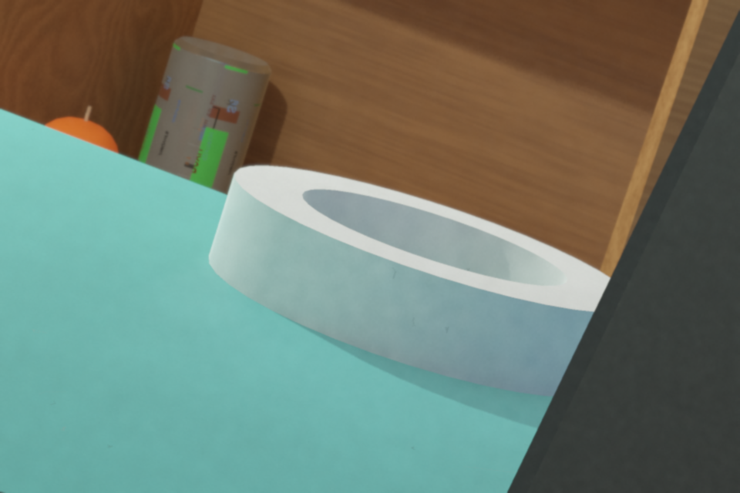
Input: Need depth of the spot at pixel (145,219) from the camera.
Output: Approximately 0.717 meters.
Input: Relative to the spot at pixel (731,323), how far back does the spot at pixel (479,22) sit?
Output: Roughly 1.476 meters.
Input: Need to know the nearer one: the spot at pixel (567,387) or the spot at pixel (338,380).
Output: Closer: the spot at pixel (567,387)
Input: Give me the depth of the spot at pixel (623,55).
Output: I'd say 1.808 meters.
Input: How far does the spot at pixel (538,405) lie from the point of view of this shot?
Output: Roughly 0.645 meters from the viewpoint.
Input: I want to know how far the spot at pixel (623,55) is from the spot at pixel (338,380).
Output: Close to 1.230 meters.
